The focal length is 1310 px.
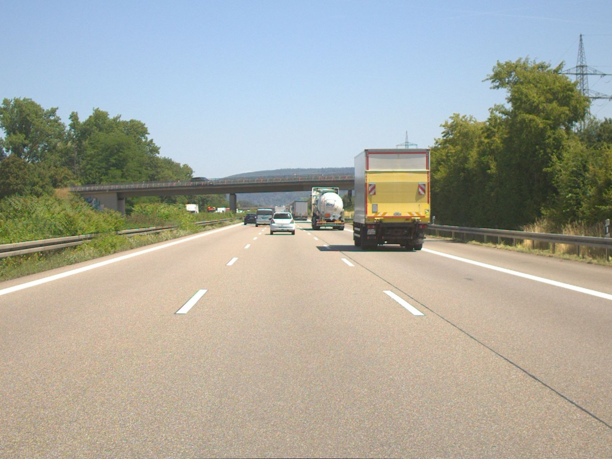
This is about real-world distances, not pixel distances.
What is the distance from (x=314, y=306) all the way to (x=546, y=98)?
4610cm

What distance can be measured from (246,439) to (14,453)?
153 centimetres

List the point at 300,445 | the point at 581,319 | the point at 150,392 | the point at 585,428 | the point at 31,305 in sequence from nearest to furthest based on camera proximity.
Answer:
the point at 300,445 → the point at 585,428 → the point at 150,392 → the point at 581,319 → the point at 31,305

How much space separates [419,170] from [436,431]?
4112 cm

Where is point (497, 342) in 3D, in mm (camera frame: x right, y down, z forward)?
(2218, 1305, 15225)

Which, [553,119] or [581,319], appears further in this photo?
[553,119]

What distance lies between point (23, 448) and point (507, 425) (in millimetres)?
3402

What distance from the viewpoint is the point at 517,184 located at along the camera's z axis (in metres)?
72.6

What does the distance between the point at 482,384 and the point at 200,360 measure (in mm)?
3129

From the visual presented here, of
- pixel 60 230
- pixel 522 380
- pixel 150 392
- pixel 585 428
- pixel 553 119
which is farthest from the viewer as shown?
pixel 553 119

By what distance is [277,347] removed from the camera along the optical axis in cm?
1458

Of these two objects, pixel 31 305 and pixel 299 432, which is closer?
pixel 299 432

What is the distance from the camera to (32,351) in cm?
1399

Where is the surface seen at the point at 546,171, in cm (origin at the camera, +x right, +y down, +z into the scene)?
(1211, -289, 6609)

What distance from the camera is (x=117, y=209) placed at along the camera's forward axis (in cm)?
5195

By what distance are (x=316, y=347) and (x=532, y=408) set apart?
15.4 feet

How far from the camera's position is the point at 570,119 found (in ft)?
212

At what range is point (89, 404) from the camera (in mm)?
10256

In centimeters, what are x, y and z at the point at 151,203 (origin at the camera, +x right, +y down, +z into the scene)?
(-938, -157, 7960)

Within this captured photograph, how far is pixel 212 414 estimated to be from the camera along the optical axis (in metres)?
9.80

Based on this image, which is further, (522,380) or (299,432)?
(522,380)

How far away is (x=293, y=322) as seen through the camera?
1777 cm

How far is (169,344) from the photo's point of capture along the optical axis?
14.9 m
